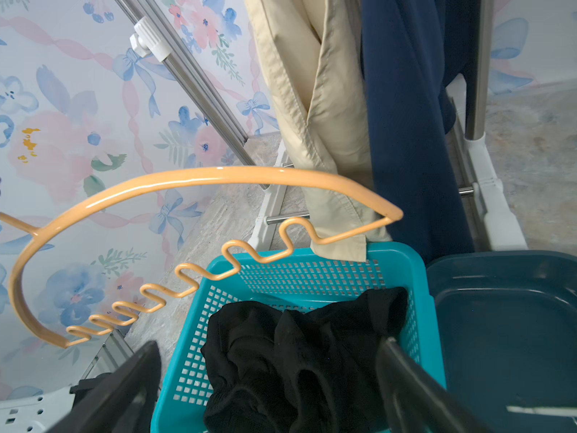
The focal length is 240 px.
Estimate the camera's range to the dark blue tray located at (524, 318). About 29.5 centimeters.
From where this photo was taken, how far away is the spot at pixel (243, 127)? About 90.3 centimeters.
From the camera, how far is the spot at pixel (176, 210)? About 77.5 centimeters.
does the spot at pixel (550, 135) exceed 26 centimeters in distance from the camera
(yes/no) Yes.
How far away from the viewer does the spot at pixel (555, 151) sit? About 38.2 centimeters.
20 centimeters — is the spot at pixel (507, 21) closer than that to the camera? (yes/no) No.
